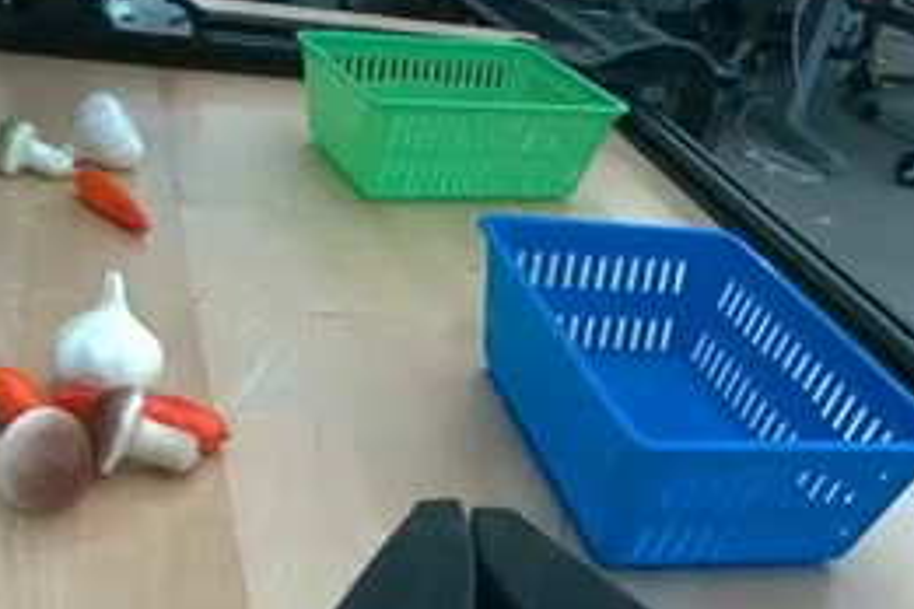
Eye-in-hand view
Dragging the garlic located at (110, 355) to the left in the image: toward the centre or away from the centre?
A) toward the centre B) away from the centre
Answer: B
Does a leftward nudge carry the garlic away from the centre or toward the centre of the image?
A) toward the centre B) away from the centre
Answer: B
